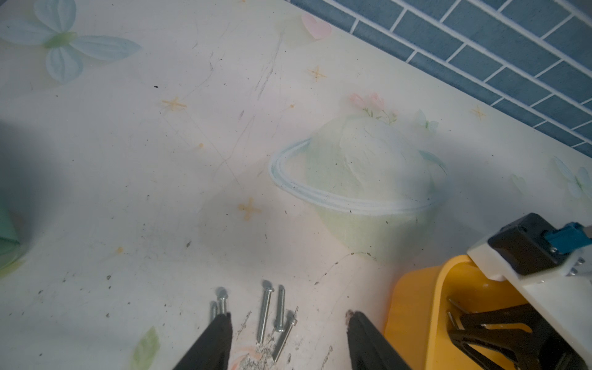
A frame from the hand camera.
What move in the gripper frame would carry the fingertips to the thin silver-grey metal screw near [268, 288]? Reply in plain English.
It's 1.9 cm left, 6.8 cm down and 7.4 cm forward.
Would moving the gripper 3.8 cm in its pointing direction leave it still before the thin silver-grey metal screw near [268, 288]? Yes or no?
yes
